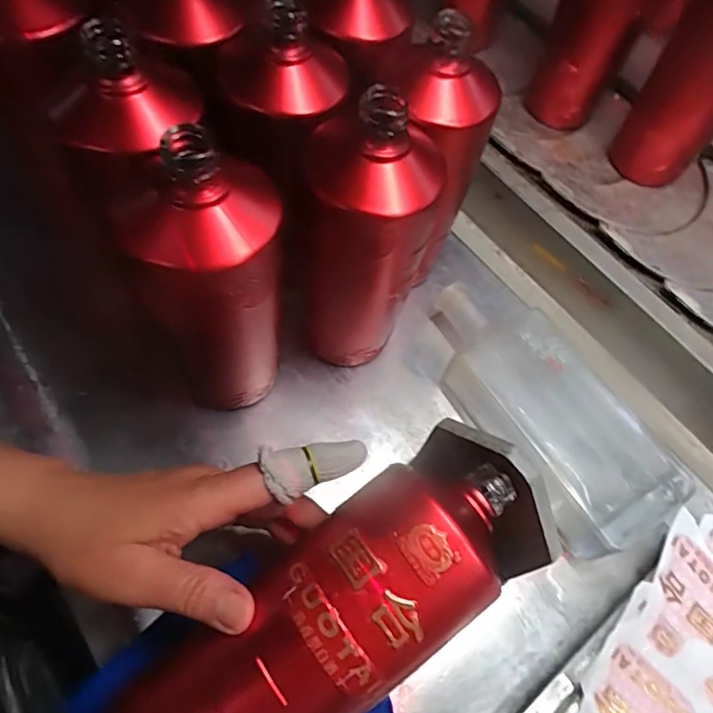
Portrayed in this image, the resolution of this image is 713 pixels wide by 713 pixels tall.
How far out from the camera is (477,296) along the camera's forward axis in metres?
0.503

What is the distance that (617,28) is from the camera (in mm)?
495

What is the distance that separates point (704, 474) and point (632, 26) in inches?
16.40

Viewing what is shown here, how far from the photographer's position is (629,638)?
348 mm

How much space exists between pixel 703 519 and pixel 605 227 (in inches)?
10.65

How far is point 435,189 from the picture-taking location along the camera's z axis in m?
0.294

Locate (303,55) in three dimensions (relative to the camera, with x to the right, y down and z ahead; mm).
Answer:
(-31, -177, 312)

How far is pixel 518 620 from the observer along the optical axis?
36.2 centimetres

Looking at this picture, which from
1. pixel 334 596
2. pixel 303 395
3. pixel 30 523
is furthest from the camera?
pixel 303 395

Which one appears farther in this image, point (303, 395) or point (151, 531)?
point (303, 395)

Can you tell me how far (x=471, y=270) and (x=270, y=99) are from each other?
0.246 meters

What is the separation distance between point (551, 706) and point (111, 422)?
35.5cm

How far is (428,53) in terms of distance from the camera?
0.327 m

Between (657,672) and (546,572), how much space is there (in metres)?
0.087

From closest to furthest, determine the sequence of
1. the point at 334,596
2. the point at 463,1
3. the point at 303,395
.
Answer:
the point at 334,596, the point at 303,395, the point at 463,1

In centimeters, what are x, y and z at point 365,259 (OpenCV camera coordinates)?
(0.5, -5.8, 31.9)

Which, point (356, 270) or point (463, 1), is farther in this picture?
point (463, 1)

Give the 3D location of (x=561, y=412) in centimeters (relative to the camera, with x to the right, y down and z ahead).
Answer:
(14.9, 4.1, 38.6)

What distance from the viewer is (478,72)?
1.090ft

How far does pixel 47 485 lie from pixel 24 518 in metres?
0.018

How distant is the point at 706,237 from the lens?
0.524 m

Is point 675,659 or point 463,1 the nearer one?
point 675,659

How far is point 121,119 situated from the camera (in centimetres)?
29.7
